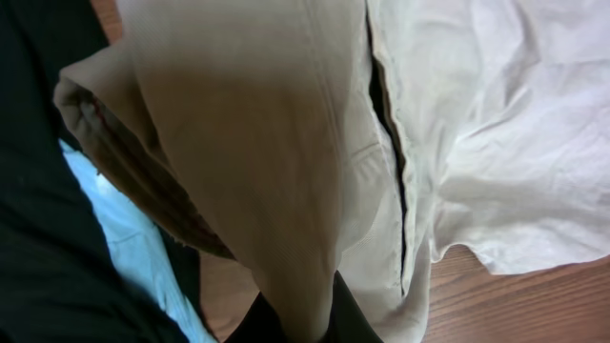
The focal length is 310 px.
Any idea how far the spot at <457, 296> is from the spot at <66, 24>, in cm? Number only.

45.5

Is the spot at <574, 263> located more distant from the camera compared to the spot at <498, 118>? Yes or no?

yes

Which is nearer to the camera, would you say: the spot at <457, 296> or the spot at <66, 24>?

spot at <66, 24>

Give an estimate of the distance between the spot at <403, 172> and the spot at <479, 211>. Use cm. Number only.

9.4

Say the depth of the spot at <403, 172>. Use cm. Number only.

26.8

